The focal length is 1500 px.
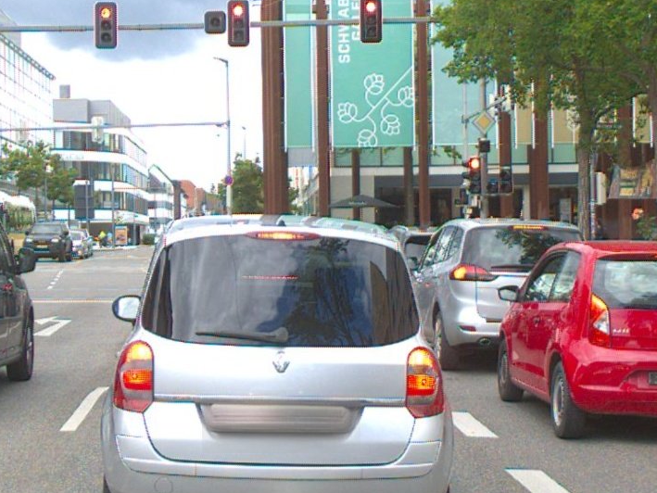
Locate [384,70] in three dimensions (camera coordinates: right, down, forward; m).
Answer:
(2.39, -7.26, 65.05)

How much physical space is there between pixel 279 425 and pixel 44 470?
3.08 meters

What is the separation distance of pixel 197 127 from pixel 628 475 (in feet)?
184

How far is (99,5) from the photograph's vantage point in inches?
1350

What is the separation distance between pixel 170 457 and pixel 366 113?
58783mm

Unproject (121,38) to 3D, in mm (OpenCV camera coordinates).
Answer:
(-4785, -4594, 34409)

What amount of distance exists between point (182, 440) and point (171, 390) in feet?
0.76

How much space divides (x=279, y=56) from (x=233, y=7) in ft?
99.2

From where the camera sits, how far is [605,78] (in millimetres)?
27869

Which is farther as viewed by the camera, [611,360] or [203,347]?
[611,360]

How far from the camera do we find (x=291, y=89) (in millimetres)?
64828

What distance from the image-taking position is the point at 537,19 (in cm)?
2357

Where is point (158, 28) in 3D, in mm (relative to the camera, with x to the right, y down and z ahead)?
(-3947, -4836, 34636)

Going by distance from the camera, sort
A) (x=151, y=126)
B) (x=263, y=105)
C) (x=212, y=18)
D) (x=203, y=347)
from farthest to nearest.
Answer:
1. (x=263, y=105)
2. (x=151, y=126)
3. (x=212, y=18)
4. (x=203, y=347)

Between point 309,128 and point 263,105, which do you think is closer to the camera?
point 309,128

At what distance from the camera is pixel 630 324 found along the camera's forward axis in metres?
11.2

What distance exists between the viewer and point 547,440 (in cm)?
1123

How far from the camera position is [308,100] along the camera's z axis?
6489cm

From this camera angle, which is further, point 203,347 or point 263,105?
point 263,105

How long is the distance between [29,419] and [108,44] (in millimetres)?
23308

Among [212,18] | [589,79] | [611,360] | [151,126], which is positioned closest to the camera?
[611,360]

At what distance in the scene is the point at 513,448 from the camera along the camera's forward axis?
10.8 m

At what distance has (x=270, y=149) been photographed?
7051 cm
